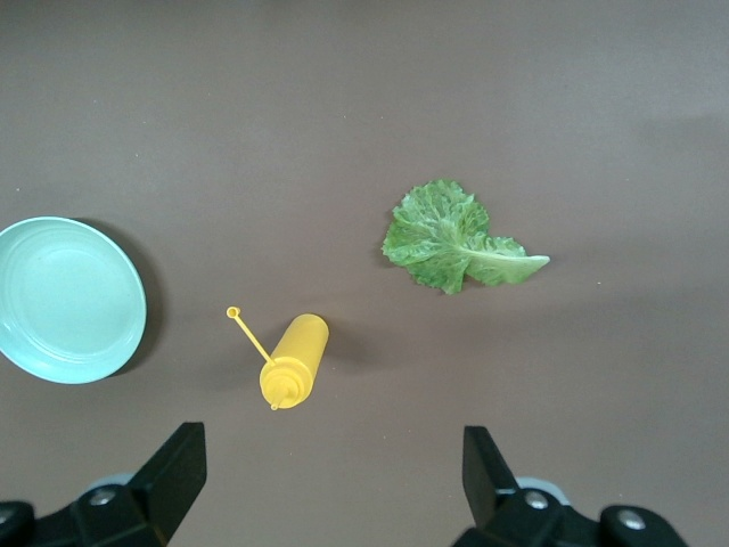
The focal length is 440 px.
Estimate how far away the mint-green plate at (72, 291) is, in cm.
53.2
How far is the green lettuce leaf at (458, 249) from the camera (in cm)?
48.9
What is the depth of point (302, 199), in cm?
49.8
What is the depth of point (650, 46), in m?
0.456
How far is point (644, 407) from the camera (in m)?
0.536
